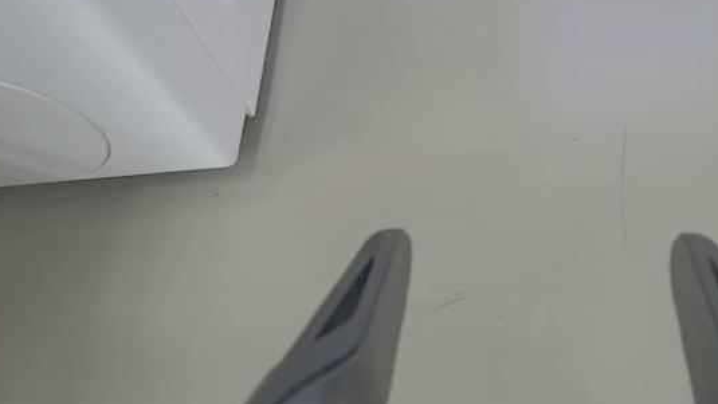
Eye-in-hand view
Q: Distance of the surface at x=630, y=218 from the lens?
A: 34.5 centimetres or so.
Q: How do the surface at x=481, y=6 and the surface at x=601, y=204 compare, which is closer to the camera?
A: The surface at x=601, y=204, it seems.
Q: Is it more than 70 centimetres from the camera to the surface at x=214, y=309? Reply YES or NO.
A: NO.
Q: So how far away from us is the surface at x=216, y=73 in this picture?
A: Its depth is about 38.7 centimetres.
